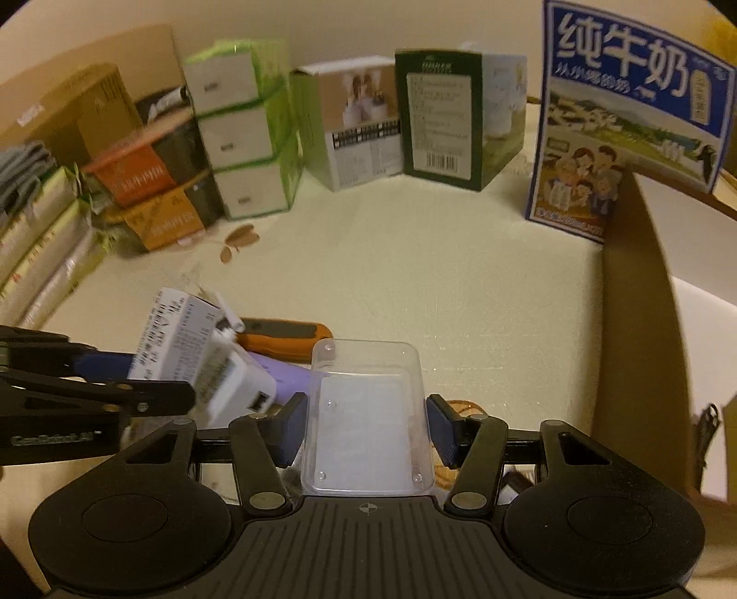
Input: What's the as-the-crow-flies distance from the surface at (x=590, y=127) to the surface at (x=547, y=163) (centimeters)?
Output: 7.2 cm
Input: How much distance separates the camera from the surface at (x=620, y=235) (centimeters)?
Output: 26.1 cm
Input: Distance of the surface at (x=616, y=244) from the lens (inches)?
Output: 10.7 in
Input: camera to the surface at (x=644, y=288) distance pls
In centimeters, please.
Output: 16.9 cm
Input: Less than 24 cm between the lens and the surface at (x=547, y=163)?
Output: No
